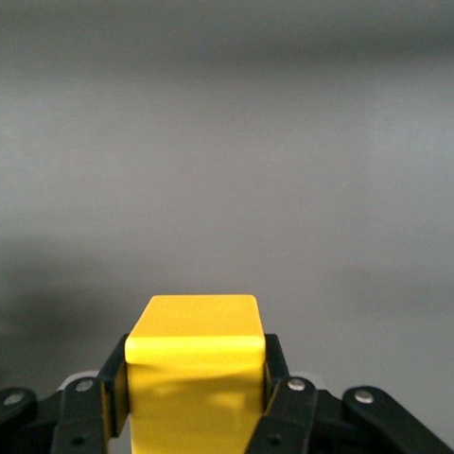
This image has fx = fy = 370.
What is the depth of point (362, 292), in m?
0.466
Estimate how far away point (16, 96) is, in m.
0.440
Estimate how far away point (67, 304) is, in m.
0.479
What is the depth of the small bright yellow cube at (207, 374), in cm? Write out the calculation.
Actual size ≈ 4.6 cm
Opposite edges: (128, 374), (263, 374)
Size in the image = 263 - 128 = 135 px
Depth = focal length × actual size / size in the image = 370 × 4.6 / 135 = 12.6 cm
